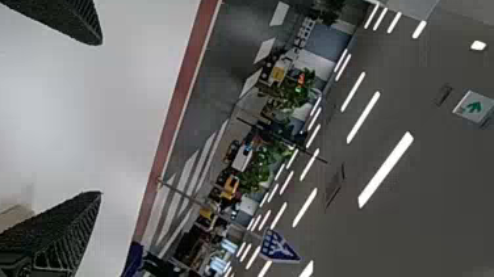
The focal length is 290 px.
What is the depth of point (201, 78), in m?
3.54
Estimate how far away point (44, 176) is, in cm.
36.6
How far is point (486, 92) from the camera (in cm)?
274.7
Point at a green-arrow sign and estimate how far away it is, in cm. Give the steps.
Position in the image: (474, 105)
Endpoints: (468, 120), (479, 94)
Size in pixels = sqrt((479 - 468)**2 + (120 - 94)**2) = 28 px
Physical size ~ 23.7 cm
Depth = focal length * physical size / size in pixels = 290 * 23.7 / 28 = 245.5 cm
